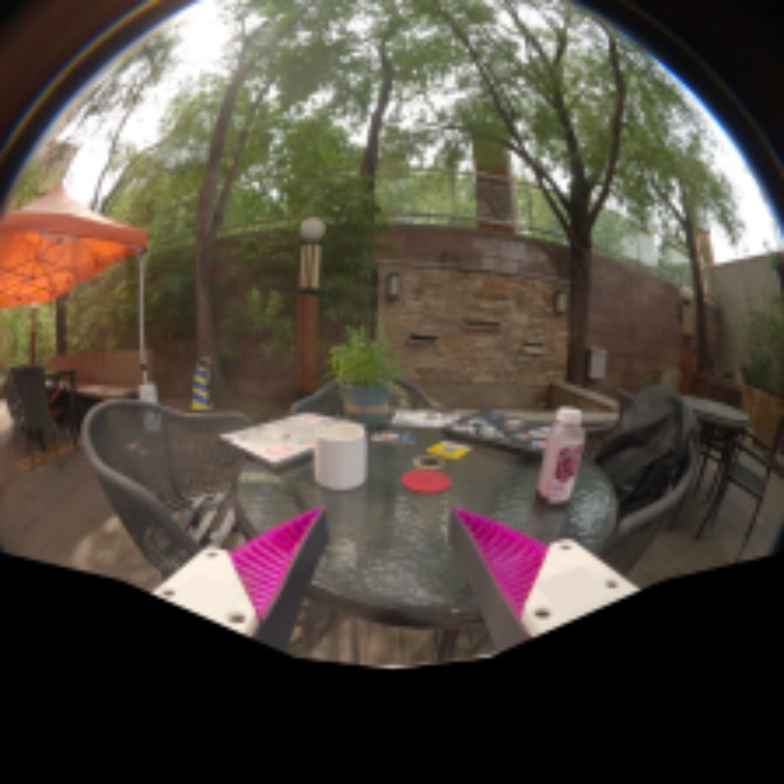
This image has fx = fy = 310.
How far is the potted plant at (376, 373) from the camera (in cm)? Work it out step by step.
Actual size ≈ 16.8 cm
Opposite edges: (340, 384), (397, 367)
Size in pixels = √((397 - 340)² + (384 - 367)²) = 59 px
Depth = focal length · actual size / size in pixels = 310 · 16.8 / 59 = 88.3 cm
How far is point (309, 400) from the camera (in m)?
1.13
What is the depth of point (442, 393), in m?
3.54
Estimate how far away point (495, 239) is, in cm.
321.2
